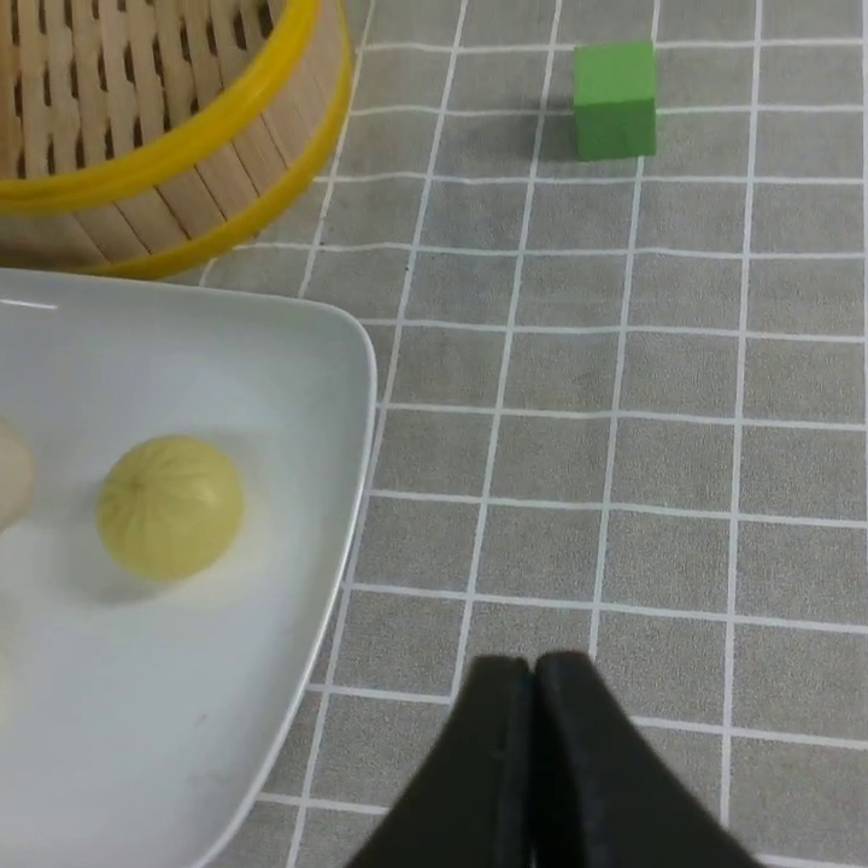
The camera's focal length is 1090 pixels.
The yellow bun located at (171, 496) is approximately 2.1 in in width.
